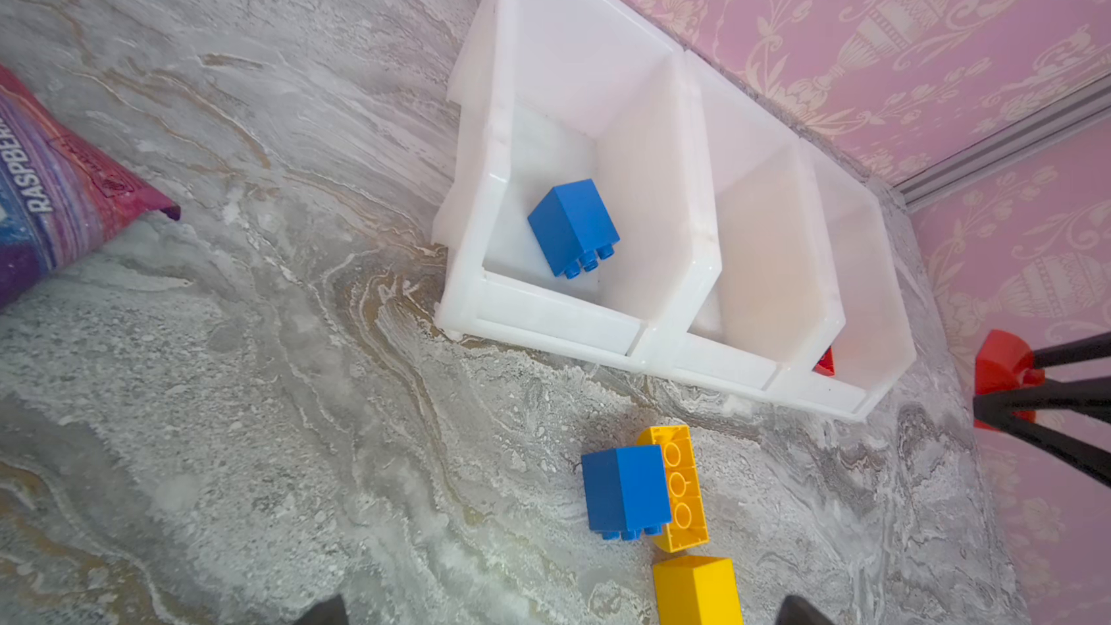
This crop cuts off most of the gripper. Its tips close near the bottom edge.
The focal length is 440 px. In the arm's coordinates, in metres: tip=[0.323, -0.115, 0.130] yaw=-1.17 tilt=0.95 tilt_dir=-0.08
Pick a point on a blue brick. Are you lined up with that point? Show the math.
Blue brick: pixel (625, 478)
Spot straight below the gripper: (410, 579)
Offset right in the image ≈ 0.093 m
Offset up in the image ≈ 0.041 m
Image right, in the arm's axes = (cos(yaw), sin(yaw)) = (cos(-1.17), sin(-1.17)) = (0.390, -0.921)
Image up, in the arm's axes = (-sin(yaw), cos(yaw)) = (0.921, 0.390)
Move = offset right * image right + offset up * image up = 0.093 * (0.390, -0.921) + 0.041 * (0.921, 0.390) = (0.074, -0.070) m
Target = tip + move = (0.323, -0.115) + (0.074, -0.070) = (0.397, -0.185) m
Length of the move = sqrt(0.074^2 + (-0.070)^2) = 0.102 m
Lined up (within 0.02 m)? 0.102 >= 0.02, so no
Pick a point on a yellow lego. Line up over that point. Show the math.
Yellow lego: pixel (695, 582)
Spot straight below the gripper: (410, 579)
Offset right in the image ≈ 0.138 m
Offset up in the image ≈ -0.007 m
Image right, in the arm's axes = (cos(yaw), sin(yaw)) = (cos(-1.17), sin(-1.17)) = (0.390, -0.921)
Image up, in the arm's axes = (-sin(yaw), cos(yaw)) = (0.921, 0.390)
Move = offset right * image right + offset up * image up = 0.138 * (0.390, -0.921) + (-0.007) * (0.921, 0.390) = (0.047, -0.130) m
Target = tip + move = (0.323, -0.115) + (0.047, -0.130) = (0.370, -0.245) m
Length of the move = sqrt(0.047^2 + (-0.130)^2) = 0.138 m
Already lined up (within 0.02 m)? 0.138 >= 0.02, so no
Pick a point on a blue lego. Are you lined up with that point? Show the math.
Blue lego: pixel (572, 225)
Spot straight below the gripper: (410, 579)
Offset right in the image ≈ 0.060 m
Offset up in the image ≈ 0.166 m
Image right, in the arm's axes = (cos(yaw), sin(yaw)) = (cos(-1.17), sin(-1.17)) = (0.390, -0.921)
Image up, in the arm's axes = (-sin(yaw), cos(yaw)) = (0.921, 0.390)
Move = offset right * image right + offset up * image up = 0.060 * (0.390, -0.921) + 0.166 * (0.921, 0.390) = (0.176, 0.009) m
Target = tip + move = (0.323, -0.115) + (0.176, 0.009) = (0.499, -0.106) m
Length of the move = sqrt(0.176^2 + 0.009^2) = 0.176 m
Lined up (within 0.02 m)? 0.176 >= 0.02, so no
